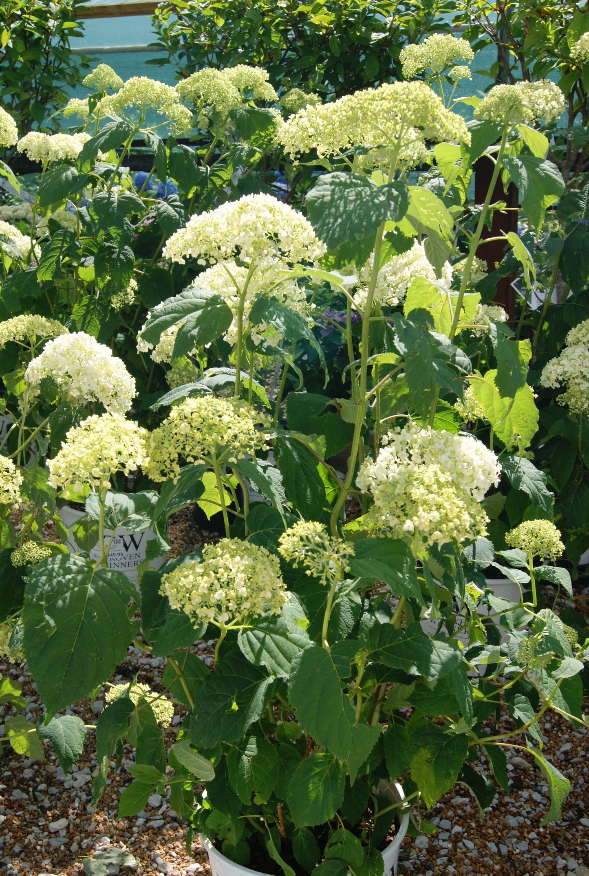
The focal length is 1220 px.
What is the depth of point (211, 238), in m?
1.270
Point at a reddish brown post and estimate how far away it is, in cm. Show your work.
Location: (497, 228)
Edge pixels: (486, 158), (509, 320)
Span in the image = √((509 − 486)² + (320 − 158)²) = 164 px
Actual span ≈ 30.1 cm
Distance from the camera = focal length × actual span ÷ span in the image = 1220 × 30.1 ÷ 164 = 223.9 cm
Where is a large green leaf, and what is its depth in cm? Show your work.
Location: (73, 626)
Edge pixels: (60, 710), (82, 558)
Span in the image = √((82 − 60)² + (710 − 558)²) = 154 px
Actual span ≈ 15.5 cm
Distance from the camera = focal length × actual span ÷ span in the image = 1220 × 15.5 ÷ 154 = 122.8 cm
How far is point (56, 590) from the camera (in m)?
1.226
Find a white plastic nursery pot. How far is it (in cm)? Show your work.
Location: (119, 546)
Edge pixels: (61, 518), (160, 565)
Span in the image = √((160 − 61)² + (565 − 518)²) = 110 px
Actual span ≈ 18.1 cm
Distance from the camera = focal length × actual span ÷ span in the image = 1220 × 18.1 ÷ 110 = 200.7 cm
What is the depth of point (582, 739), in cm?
178.7
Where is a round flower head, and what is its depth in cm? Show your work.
Location: (373, 122)
Edge pixels: (277, 134), (459, 117)
Span in the image = √((459 − 277)² + (134 − 117)²) = 183 px
Actual span ≈ 18.4 cm
Distance from the camera = focal length × actual span ÷ span in the image = 1220 × 18.4 ÷ 183 = 122.7 cm
